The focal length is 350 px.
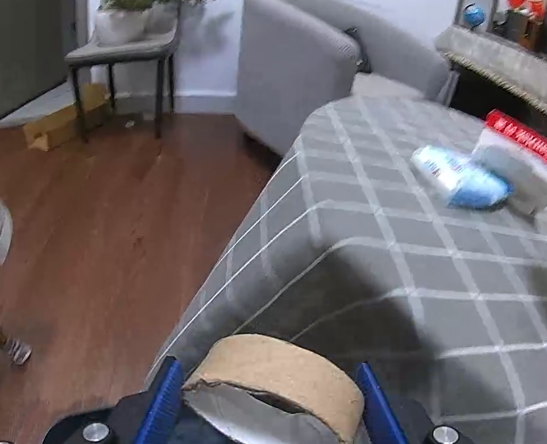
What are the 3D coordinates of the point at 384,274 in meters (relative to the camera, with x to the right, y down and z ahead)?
(0.052, 0.024, 0.158)

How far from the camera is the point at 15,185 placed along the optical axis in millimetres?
1086

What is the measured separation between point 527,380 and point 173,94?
1.715m

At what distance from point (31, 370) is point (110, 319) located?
0.223 metres

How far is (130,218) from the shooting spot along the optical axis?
3.222 ft

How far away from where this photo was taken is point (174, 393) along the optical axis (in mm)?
99

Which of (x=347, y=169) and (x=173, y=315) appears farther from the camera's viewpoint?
(x=173, y=315)

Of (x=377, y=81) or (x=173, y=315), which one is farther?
(x=377, y=81)

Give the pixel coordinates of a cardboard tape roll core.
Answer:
(278, 399)

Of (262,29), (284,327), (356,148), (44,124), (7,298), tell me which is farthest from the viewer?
(44,124)

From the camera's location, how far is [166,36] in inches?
47.20

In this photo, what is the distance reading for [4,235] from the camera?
412 mm

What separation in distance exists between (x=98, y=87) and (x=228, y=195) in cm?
99.8

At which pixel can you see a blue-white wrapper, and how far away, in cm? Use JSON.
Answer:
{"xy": [460, 178], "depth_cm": 21.8}

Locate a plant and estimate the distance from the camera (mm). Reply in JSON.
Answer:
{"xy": [136, 30], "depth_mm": 1128}

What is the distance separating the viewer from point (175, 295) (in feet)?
2.574

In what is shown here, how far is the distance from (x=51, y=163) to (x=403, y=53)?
1.489m

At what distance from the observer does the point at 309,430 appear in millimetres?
111

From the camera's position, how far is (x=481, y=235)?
20.1 centimetres

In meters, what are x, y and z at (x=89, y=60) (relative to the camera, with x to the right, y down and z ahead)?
(-0.648, -0.609, 1.041)
